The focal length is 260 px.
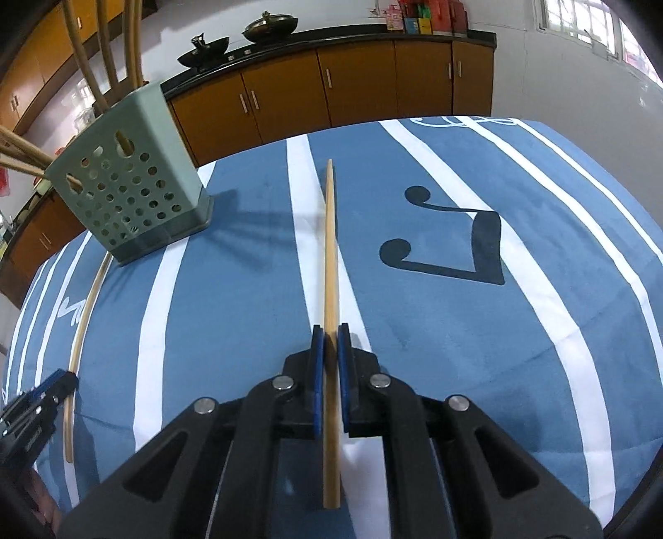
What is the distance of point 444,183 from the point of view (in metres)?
0.20

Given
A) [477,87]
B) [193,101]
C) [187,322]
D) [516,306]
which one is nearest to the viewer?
[516,306]

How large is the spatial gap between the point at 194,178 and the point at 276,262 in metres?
0.13

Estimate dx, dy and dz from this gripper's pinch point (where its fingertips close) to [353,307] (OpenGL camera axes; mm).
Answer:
(12, 16, -14)

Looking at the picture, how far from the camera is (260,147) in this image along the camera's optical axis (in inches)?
12.32

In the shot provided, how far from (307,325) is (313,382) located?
0.07 metres

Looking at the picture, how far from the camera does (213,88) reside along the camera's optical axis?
0.91 metres

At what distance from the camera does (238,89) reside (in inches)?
37.48

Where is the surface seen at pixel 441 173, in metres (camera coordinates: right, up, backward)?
(0.107, 0.093, -0.216)

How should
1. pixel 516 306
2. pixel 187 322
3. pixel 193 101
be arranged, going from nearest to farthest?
pixel 516 306
pixel 187 322
pixel 193 101

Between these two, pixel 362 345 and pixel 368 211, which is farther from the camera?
pixel 368 211

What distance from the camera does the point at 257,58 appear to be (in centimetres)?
85.9

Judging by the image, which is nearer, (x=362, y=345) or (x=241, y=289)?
(x=362, y=345)

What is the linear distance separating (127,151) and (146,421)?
196mm

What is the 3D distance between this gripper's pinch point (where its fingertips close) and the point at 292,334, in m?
0.02

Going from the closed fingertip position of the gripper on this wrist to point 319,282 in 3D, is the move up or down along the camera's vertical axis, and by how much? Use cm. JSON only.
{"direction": "up", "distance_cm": 2.9}

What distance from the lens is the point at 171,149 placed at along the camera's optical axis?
0.16 meters

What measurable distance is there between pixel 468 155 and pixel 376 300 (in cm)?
21.6

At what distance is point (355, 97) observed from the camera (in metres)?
1.13

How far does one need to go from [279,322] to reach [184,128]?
135.9 cm

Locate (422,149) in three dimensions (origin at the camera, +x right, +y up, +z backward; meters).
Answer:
(0.103, 0.136, -0.250)

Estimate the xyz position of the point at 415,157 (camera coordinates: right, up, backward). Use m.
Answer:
(0.090, 0.119, -0.240)

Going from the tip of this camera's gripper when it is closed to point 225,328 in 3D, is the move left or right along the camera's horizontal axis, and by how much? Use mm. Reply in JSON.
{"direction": "left", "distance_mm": 66}

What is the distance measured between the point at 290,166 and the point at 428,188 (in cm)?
14.7

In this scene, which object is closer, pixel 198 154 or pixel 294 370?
pixel 294 370

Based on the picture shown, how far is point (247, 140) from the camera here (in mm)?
1175

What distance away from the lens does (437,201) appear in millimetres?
190
